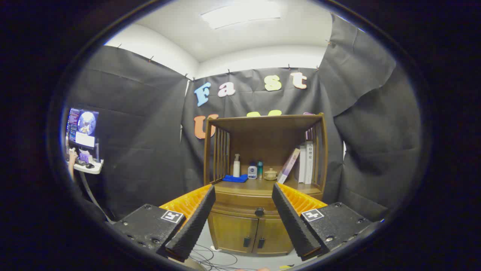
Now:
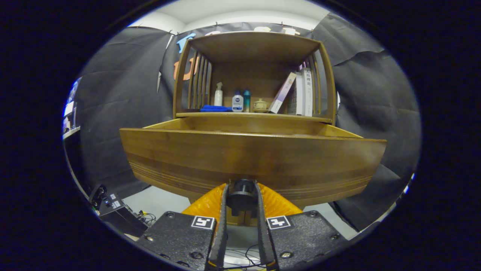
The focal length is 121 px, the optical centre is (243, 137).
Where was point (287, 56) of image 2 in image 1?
[293, 127]
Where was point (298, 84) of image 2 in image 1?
[302, 157]
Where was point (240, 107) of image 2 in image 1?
[254, 175]
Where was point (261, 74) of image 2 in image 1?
[272, 143]
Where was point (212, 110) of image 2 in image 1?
[232, 181]
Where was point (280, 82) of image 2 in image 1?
[287, 153]
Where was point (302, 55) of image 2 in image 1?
[306, 126]
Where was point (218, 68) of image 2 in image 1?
[235, 137]
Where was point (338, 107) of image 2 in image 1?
[344, 157]
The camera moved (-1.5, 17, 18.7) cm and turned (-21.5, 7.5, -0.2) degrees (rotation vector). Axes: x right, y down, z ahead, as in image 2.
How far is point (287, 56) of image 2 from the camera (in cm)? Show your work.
In image 1: (293, 127)
Lens distortion: too large to triangulate
Depth by eye: about 46.9 cm
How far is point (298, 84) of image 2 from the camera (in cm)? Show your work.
In image 1: (302, 157)
Lens distortion: too large to triangulate
Depth by eye: about 47.1 cm
